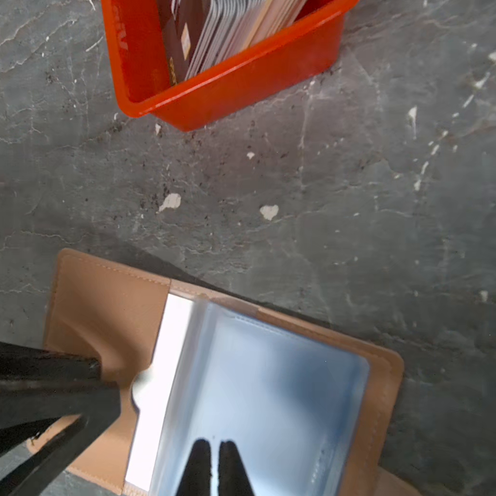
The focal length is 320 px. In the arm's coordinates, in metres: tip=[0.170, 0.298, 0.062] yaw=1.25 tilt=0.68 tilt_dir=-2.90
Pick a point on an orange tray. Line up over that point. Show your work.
Orange tray: pixel (185, 104)
Going straight down, the gripper lands at: (255, 409)
Offset right in the picture ≈ -0.020 m
Offset up in the picture ≈ 0.119 m
Picture right, in the arm's axes = (cos(yaw), sin(yaw)) = (cos(1.25), sin(1.25)) = (0.315, 0.949)
Picture up, in the arm's axes = (-sin(yaw), cos(yaw)) = (-0.949, 0.315)
Move = offset right * picture right + offset up * picture up = -0.020 * (0.315, 0.949) + 0.119 * (-0.949, 0.315) = (-0.119, 0.019) m
Target = tip + move = (0.170, 0.298) + (-0.119, 0.019) = (0.051, 0.317) m
Length of the move = sqrt((-0.119)^2 + 0.019^2) = 0.121 m
Already lined up (within 0.02 m)? 0.121 >= 0.02, so no
